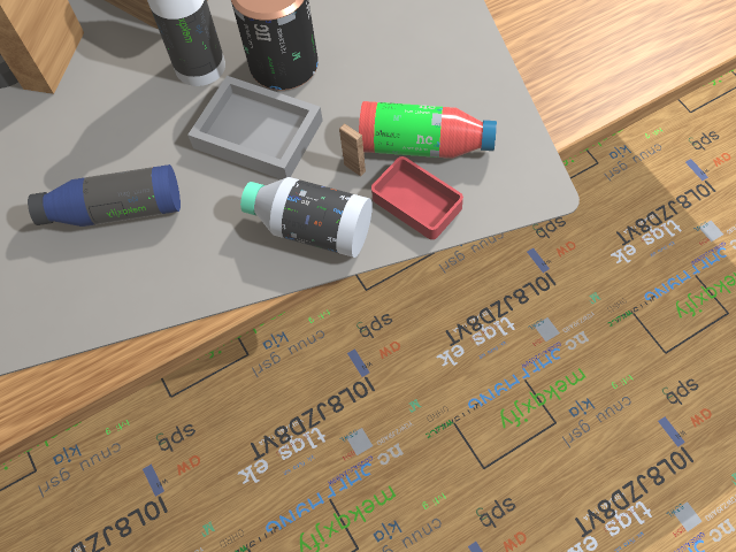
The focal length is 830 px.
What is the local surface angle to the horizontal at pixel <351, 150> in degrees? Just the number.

90

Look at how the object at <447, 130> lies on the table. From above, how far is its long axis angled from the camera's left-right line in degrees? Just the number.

7

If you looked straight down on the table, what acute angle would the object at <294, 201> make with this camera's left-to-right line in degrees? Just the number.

19

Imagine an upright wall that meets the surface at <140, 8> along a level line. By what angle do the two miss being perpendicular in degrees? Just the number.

90

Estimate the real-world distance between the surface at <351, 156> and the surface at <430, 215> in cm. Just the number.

9.7

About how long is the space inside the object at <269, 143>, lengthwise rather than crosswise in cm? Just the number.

9.1

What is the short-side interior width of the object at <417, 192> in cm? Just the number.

4.5

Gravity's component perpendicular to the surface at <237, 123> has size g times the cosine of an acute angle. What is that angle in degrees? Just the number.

0

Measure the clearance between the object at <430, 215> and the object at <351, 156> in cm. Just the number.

2.4

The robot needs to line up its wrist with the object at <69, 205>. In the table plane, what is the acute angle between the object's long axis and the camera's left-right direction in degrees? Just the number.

9

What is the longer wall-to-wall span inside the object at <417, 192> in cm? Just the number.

7.3

